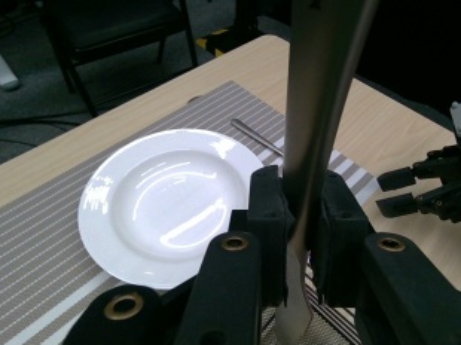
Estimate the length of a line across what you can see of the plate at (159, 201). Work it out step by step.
Physical span ≈ 20.6 cm
Edges: (107, 272), (213, 132)
Span in pixels = √((213 - 107)² + (272 - 132)²) = 176 px
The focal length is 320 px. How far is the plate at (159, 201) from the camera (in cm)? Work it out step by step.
Depth = focal length × physical span / span in pixels = 320 × 20.6 / 176 = 37.5 cm
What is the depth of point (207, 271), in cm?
6.3
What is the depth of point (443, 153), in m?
0.37
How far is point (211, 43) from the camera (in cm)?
167.6
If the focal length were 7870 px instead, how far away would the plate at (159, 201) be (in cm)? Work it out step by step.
Depth = focal length × physical span / span in pixels = 7870 × 20.6 / 176 = 921.1 cm
